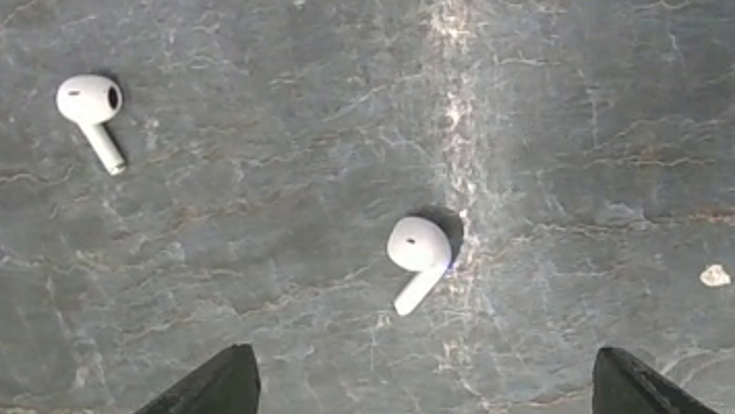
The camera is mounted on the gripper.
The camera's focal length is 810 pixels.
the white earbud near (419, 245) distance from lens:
9 inches
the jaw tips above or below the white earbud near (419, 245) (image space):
below
